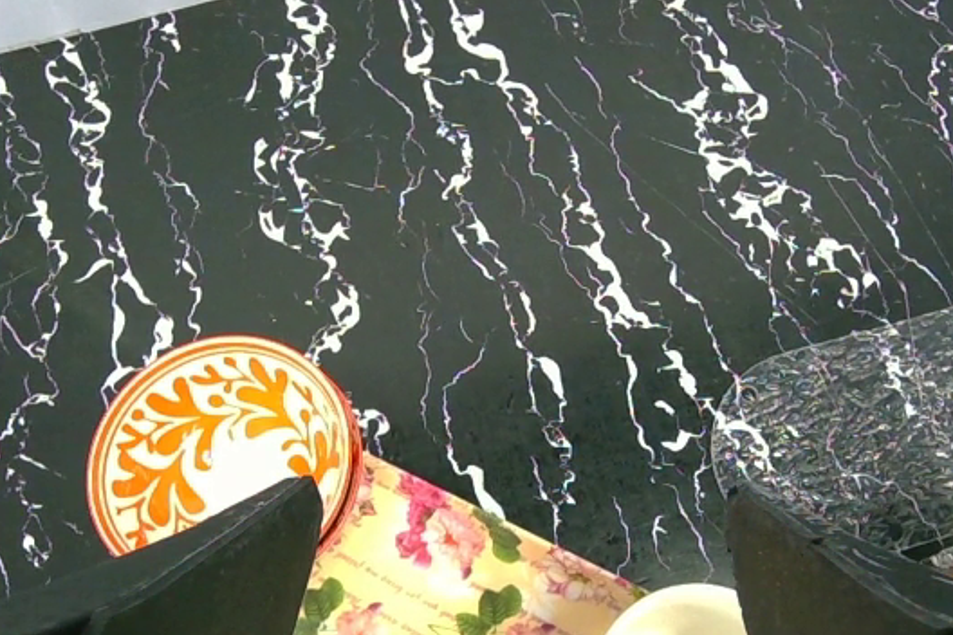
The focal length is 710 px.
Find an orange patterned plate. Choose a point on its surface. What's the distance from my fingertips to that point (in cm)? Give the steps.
Where the fingertips would meet: pixel (518, 498), depth ≈ 14.9 cm
Orange patterned plate: pixel (226, 417), depth ≈ 34.8 cm
Forward = object depth - fingertip depth = 34.8 - 14.9 = 19.9 cm
Right of the fingertips ≈ -14.8 cm
Down from the fingertips ≈ -1.4 cm
Total distance = √(forward² + right² + down²) = √(19.9² + (-14.8)² + (-1.4)²) = 24.8 cm
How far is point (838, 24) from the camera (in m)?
0.471
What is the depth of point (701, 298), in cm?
40.7
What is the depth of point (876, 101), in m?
0.450
